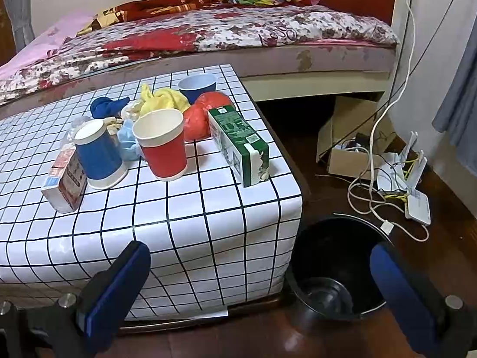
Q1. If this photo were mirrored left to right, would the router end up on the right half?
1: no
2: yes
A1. 1

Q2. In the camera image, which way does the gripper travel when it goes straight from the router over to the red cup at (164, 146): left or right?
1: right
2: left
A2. 2

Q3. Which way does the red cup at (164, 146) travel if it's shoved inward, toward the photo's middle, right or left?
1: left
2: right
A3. 2

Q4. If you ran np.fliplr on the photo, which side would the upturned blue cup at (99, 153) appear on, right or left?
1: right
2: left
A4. 1

